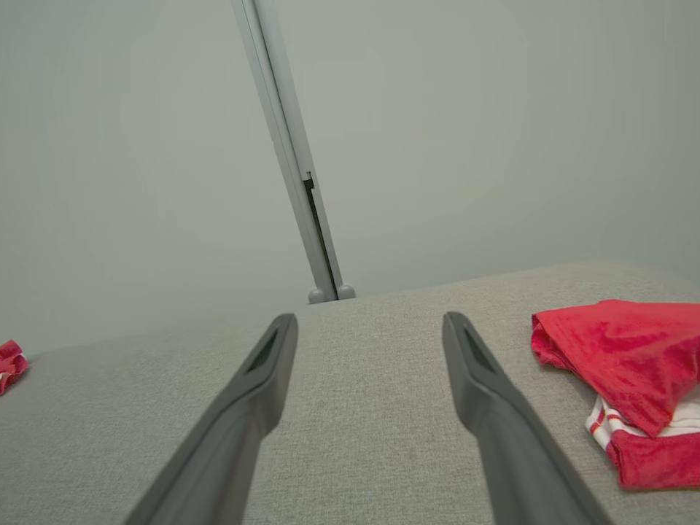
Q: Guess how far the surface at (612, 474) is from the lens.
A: About 19.0 cm
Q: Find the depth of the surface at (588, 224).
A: About 74.4 cm
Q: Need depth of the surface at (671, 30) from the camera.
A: About 60.7 cm
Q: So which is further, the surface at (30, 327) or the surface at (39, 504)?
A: The surface at (30, 327)
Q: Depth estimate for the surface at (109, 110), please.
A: About 73.2 cm
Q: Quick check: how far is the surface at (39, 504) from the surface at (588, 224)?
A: About 92.7 cm
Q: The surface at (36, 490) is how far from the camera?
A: About 26.9 cm
